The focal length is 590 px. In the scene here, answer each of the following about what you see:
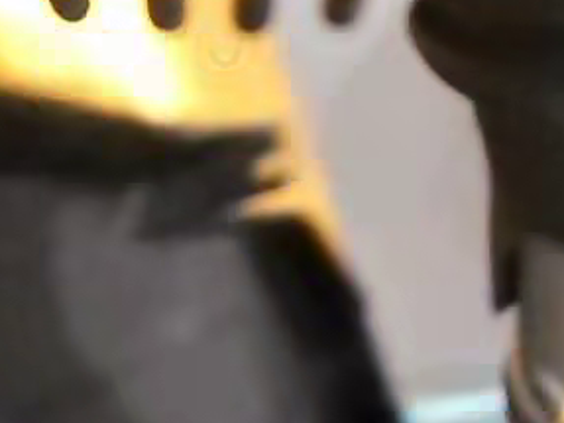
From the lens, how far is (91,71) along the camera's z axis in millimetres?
212

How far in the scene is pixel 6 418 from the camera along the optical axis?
0.178 metres

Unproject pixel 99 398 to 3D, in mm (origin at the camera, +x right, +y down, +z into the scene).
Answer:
(-58, 59, 190)

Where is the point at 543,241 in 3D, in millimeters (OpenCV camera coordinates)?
(32, 3, 82)

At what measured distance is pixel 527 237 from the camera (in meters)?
0.083

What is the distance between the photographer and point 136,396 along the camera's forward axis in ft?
0.639

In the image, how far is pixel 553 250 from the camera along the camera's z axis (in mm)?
82

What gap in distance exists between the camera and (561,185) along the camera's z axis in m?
0.074

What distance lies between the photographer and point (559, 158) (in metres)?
0.071

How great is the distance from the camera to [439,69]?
0.242ft

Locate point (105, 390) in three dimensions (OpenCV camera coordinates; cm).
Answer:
(-5.6, 5.7, 19.1)

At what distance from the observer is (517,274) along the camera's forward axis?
0.090 metres
